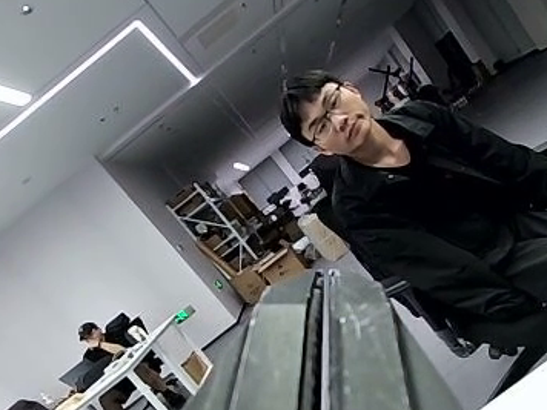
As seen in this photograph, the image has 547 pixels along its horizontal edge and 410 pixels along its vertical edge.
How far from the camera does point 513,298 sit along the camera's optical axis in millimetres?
1036

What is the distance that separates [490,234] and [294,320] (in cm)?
118.2

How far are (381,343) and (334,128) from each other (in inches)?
42.99

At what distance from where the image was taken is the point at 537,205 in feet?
3.768

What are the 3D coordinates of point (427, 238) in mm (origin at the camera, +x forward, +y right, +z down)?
(1114, 383, 82)

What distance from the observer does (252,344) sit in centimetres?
6.8

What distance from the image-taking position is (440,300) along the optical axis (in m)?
1.132

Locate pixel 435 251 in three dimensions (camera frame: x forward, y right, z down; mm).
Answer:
(1102, 399, 112)

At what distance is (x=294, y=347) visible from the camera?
0.068 meters

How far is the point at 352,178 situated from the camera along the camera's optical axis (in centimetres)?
119.7

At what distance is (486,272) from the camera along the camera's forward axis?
1.059m

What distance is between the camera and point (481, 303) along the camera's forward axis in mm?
1060

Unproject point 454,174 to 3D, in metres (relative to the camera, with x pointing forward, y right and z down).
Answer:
(1.137, 0.453, -0.079)

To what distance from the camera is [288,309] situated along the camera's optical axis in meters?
0.076
